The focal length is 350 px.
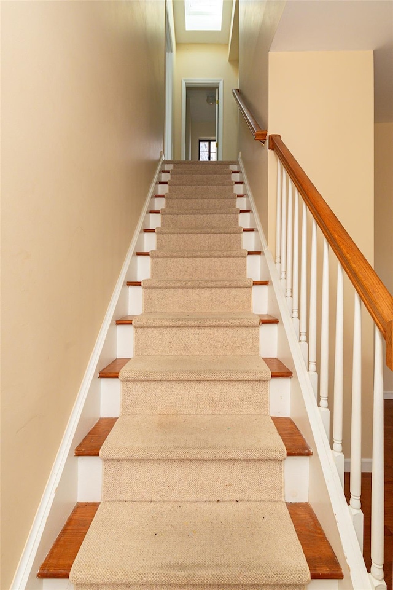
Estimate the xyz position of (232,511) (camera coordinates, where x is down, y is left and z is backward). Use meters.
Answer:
(0.71, -0.12, -1.17)

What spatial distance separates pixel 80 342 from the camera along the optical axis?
1.37 meters

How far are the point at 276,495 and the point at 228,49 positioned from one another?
6.51 m

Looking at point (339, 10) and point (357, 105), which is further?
point (357, 105)

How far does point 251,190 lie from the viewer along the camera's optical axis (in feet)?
9.42

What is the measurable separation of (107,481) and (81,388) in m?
0.34

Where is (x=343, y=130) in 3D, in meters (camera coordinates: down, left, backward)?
(-0.94, -0.84, -2.02)

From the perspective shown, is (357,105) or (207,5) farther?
(207,5)

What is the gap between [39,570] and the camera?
972 mm

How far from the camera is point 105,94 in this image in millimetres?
1639

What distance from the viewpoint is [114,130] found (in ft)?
5.92

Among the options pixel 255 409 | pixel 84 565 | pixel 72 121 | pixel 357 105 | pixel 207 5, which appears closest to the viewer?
pixel 84 565

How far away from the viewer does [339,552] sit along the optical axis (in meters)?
1.00

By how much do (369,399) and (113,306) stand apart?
1521 millimetres

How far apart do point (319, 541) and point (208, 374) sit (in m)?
0.67

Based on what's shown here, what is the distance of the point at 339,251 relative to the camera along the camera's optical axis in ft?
3.58

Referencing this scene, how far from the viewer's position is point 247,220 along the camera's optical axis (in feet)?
9.06

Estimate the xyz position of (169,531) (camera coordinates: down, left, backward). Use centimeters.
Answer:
(72, 8, -108)

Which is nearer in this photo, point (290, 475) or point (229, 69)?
point (290, 475)

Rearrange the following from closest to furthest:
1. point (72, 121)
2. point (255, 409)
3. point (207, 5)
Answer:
point (72, 121) < point (255, 409) < point (207, 5)

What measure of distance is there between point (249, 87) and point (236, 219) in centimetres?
119

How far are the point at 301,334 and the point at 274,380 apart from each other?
23 centimetres

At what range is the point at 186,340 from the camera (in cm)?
178
